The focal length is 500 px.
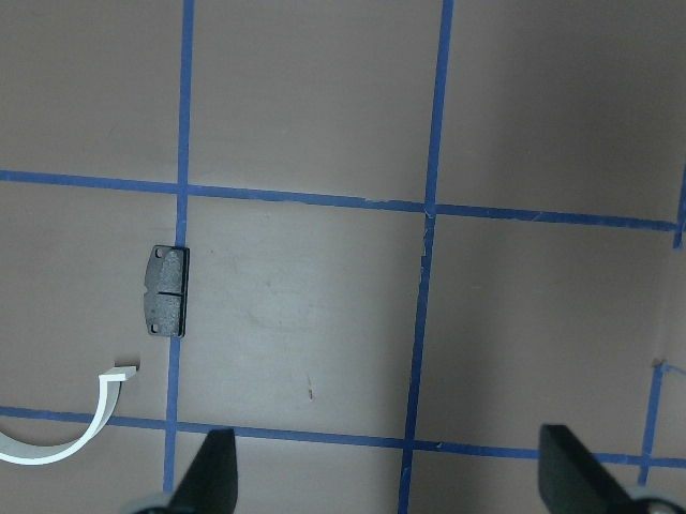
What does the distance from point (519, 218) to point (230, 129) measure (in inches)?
11.46

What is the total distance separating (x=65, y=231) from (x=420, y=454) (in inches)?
16.46

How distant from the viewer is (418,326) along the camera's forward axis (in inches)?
19.44

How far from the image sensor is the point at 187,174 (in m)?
0.481

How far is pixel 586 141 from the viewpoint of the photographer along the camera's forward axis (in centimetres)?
47.4

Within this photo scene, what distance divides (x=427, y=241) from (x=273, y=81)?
21.1 cm

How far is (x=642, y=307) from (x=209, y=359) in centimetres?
43.3

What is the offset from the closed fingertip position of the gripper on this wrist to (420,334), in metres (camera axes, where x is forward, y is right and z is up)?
(0.334, 0.062, -0.018)

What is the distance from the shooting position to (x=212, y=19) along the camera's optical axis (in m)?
0.466

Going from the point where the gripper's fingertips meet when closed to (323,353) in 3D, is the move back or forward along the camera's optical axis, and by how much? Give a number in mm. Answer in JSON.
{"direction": "forward", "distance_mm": 337}

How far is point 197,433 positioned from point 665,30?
599 mm

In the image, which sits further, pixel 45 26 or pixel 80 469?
pixel 80 469

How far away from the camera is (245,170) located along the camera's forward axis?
48.0 centimetres

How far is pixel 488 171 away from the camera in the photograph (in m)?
0.478

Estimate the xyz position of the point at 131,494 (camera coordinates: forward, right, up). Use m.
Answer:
(0.514, -0.223, -0.244)

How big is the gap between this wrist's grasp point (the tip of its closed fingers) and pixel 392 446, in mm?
373

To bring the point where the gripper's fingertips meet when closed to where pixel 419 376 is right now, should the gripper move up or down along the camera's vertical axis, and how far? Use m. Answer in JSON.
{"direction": "down", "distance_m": 0.060}

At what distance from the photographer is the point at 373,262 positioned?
19.20 inches

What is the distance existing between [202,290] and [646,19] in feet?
1.628

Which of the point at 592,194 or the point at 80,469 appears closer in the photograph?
the point at 592,194

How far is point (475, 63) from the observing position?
0.468 metres

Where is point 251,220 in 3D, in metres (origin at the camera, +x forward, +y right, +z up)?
(0.484, -0.092, 0.038)

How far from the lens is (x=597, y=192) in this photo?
1.572 feet

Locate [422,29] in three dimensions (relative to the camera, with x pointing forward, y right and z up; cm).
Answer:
(46.5, 7.2, 21.5)
